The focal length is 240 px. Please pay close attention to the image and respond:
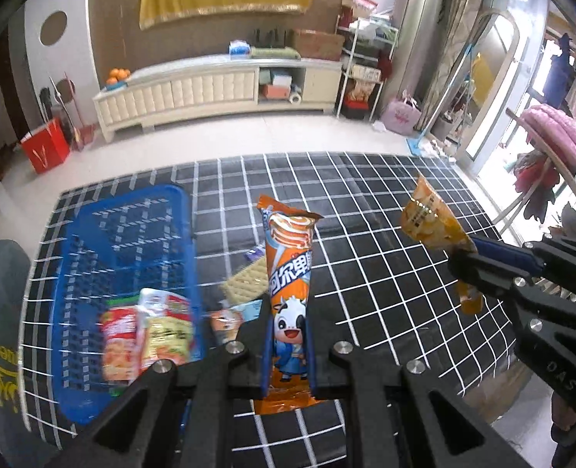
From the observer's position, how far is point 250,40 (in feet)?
4.083

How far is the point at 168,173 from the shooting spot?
1.498ft

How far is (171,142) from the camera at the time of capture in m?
1.223

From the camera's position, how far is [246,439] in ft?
0.660

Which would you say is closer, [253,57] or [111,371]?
[111,371]

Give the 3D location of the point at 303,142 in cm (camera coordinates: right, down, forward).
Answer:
(8.9, -53.3, 131.6)

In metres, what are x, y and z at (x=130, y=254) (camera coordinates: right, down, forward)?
(-0.243, 0.029, 0.309)

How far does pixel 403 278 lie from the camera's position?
360 millimetres

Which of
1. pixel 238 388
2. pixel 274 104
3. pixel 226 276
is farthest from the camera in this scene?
pixel 274 104

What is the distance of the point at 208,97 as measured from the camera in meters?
1.267

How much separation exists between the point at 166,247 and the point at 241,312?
0.522ft

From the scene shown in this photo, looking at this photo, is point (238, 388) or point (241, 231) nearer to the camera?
point (238, 388)

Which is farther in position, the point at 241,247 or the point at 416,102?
the point at 416,102

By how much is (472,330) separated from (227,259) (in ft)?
1.454

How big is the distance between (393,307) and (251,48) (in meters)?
1.621

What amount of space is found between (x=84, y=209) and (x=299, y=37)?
5.219 ft

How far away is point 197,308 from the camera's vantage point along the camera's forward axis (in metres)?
0.178

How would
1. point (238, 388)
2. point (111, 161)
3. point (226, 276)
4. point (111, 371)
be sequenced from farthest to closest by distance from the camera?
point (111, 161) > point (226, 276) > point (111, 371) > point (238, 388)

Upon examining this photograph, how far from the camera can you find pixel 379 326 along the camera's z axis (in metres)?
0.308

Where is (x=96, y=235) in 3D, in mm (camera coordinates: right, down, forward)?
(-261, 0, 248)

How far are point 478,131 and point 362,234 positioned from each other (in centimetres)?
187.7

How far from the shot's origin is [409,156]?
60.6cm

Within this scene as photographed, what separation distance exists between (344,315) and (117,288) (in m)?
0.344
